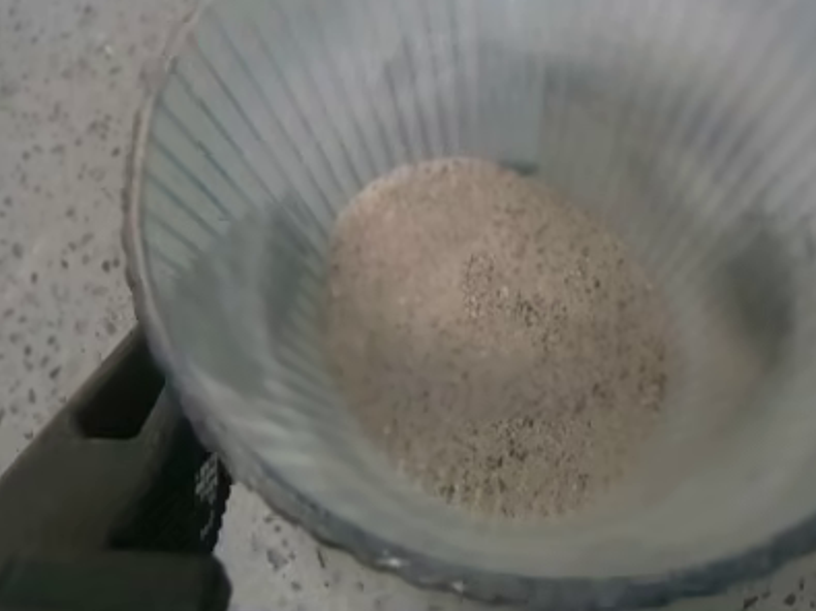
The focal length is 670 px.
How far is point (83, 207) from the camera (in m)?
0.190
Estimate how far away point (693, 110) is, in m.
0.127
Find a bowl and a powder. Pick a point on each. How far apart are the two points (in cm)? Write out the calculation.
Bowl: at (662, 46), depth ≈ 12.4 cm
Powder: at (496, 310), depth ≈ 16.7 cm
Offset across the image ≈ 5.9 cm
Depth offset = 16.7 - 12.4 = 4.3 cm
Total distance = √(offset across the image² + depth offset²) = √(5.9² + 4.3²) = 7.3 cm
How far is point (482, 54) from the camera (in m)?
0.132
